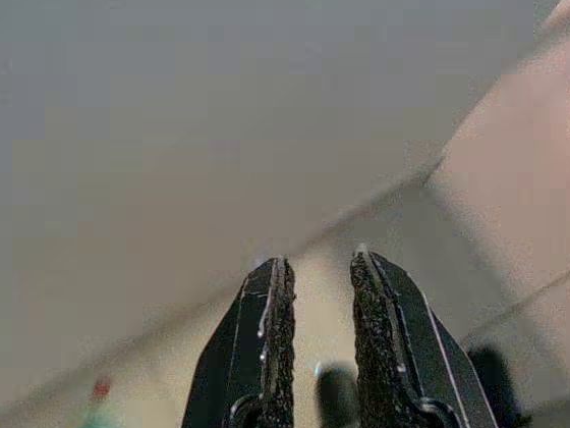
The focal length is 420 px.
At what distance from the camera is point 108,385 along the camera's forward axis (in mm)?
631

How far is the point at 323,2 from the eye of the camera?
0.729ft

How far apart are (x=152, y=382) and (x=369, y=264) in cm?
63.6

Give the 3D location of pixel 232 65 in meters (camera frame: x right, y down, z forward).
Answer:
(-0.029, -0.080, 0.224)

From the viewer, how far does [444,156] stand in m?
0.791

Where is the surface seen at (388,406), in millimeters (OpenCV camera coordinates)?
(18, 33, 71)

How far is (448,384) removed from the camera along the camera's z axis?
0.066 m

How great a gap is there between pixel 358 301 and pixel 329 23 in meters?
0.194

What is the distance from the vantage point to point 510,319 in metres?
0.677

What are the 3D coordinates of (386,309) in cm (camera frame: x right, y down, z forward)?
(1.9, 1.8, 8.0)

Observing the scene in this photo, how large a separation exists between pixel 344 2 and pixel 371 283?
19.5cm

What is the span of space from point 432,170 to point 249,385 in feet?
2.487

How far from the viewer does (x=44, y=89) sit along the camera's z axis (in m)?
0.174

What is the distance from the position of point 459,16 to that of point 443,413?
12.84 inches

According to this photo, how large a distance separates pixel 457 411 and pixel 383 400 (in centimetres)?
1.4

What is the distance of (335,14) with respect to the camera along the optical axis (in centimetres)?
23.6

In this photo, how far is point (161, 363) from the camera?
2.117 feet

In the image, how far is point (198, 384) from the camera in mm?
69
